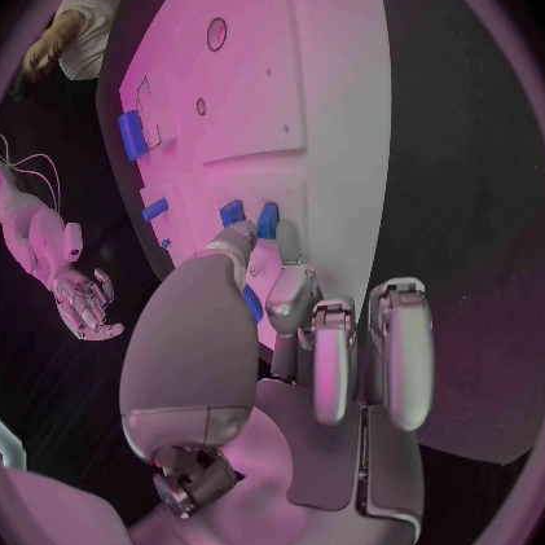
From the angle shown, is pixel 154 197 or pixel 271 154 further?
pixel 154 197

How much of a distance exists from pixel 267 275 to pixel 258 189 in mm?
75

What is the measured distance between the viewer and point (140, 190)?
0.871 ft

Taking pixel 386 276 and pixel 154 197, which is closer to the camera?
pixel 386 276

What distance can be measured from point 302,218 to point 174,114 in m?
0.167

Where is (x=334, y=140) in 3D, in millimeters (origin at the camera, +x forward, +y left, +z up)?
(91, -38, 64)

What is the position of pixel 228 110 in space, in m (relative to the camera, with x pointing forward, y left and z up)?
(0.110, 0.033, 0.099)

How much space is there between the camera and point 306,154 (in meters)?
0.105

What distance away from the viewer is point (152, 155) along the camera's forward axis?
0.204m

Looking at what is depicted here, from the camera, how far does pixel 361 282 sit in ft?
0.423

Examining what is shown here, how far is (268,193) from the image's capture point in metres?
0.126

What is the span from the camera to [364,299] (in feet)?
0.444

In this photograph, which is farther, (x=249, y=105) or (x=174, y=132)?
(x=174, y=132)

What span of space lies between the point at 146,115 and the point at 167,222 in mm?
133

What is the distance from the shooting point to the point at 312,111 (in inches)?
3.48

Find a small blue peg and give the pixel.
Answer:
(254, 303)

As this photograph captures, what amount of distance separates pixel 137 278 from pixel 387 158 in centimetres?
125.3

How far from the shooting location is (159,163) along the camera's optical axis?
0.659 ft
